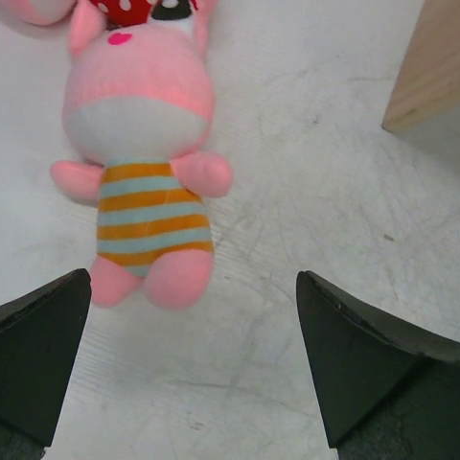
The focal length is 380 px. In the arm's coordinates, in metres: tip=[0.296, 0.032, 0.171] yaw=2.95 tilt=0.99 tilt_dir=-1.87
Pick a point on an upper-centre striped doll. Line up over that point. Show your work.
Upper-centre striped doll: pixel (139, 88)
Going straight down, the gripper lands at: (178, 274)
Gap right in the image ≈ -0.026 m
Gap up in the image ≈ 0.105 m
Image right, in the arm's axes = (cos(yaw), sin(yaw)) = (cos(2.95), sin(2.95)) = (-0.982, 0.190)
Image up, in the arm's axes = (-sin(yaw), cos(yaw)) = (-0.190, -0.982)
Move = gap right · image right + gap up · image up = -0.026 · (-0.982, 0.190) + 0.105 · (-0.190, -0.982) = (0.006, -0.108) m
Target = tip + move = (0.296, 0.032) + (0.006, -0.108) = (0.302, -0.076) m
Distance to move = √(0.006² + (-0.108)²) = 0.108 m
Already lined up (within 0.02 m)? 0.108 ≥ 0.02, so no
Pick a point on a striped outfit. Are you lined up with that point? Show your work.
Striped outfit: pixel (152, 218)
Going straight down, the gripper lands at: (178, 274)
Gap right in the image ≈ -0.016 m
Gap up in the image ≈ 0.035 m
Image right, in the arm's axes = (cos(yaw), sin(yaw)) = (cos(2.95), sin(2.95)) = (-0.982, 0.190)
Image up, in the arm's axes = (-sin(yaw), cos(yaw)) = (-0.190, -0.982)
Move = gap right · image right + gap up · image up = -0.016 · (-0.982, 0.190) + 0.035 · (-0.190, -0.982) = (0.009, -0.037) m
Target = tip + move = (0.296, 0.032) + (0.009, -0.037) = (0.305, -0.005) m
Distance to move = √(0.009² + (-0.037)²) = 0.038 m
Lined up (within 0.02 m)? 0.038 ≥ 0.02, so no
